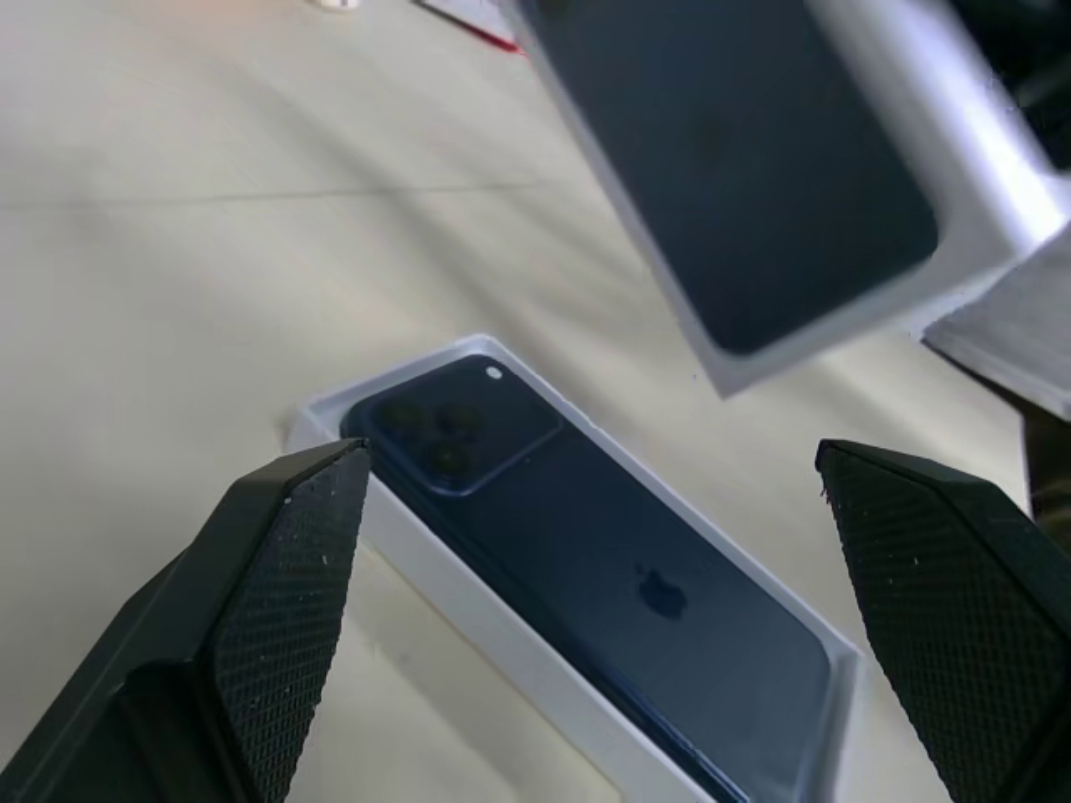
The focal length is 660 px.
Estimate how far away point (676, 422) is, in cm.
30.1
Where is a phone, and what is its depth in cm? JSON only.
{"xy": [603, 586], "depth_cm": 18.2}
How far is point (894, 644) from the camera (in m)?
0.081
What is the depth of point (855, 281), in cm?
12.9
